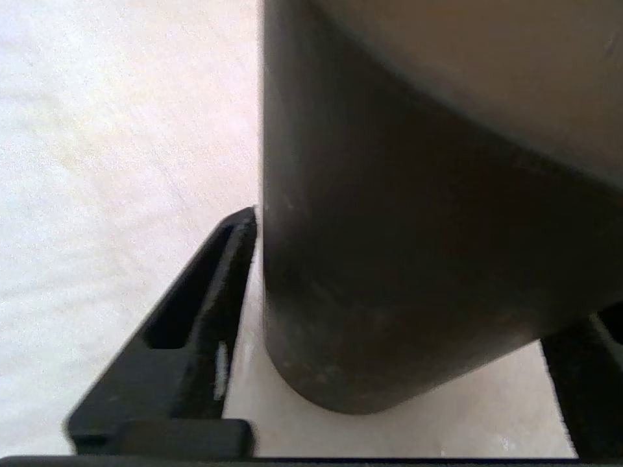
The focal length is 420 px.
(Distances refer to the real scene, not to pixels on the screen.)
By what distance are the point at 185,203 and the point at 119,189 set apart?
0.026m

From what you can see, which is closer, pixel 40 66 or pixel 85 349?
pixel 85 349

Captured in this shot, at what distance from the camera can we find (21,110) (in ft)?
0.629

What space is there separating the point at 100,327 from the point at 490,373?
13.5 cm

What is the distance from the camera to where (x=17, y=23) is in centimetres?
22.8

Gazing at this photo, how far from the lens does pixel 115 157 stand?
0.605 feet

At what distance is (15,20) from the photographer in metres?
0.228

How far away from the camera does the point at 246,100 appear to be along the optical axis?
22.1 centimetres

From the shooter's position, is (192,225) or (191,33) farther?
(191,33)

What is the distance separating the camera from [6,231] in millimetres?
156

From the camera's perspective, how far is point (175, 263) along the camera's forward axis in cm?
15.8

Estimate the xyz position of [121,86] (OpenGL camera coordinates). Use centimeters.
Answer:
(-9.1, 7.1, -21.2)

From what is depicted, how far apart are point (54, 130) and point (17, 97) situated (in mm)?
27

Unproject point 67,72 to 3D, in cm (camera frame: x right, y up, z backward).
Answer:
(-11.6, 7.7, -21.2)

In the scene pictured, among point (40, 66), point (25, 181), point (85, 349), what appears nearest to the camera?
point (85, 349)

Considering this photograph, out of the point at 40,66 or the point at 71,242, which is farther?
the point at 40,66

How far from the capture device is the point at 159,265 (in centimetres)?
15.7

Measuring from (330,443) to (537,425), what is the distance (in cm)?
7.4

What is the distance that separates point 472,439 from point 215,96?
19.0cm

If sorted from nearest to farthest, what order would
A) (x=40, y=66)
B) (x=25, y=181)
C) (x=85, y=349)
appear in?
(x=85, y=349) → (x=25, y=181) → (x=40, y=66)

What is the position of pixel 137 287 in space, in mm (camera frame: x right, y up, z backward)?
(-60, -19, -151)

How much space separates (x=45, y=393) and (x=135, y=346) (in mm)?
69

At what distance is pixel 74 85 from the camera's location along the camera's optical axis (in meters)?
0.206
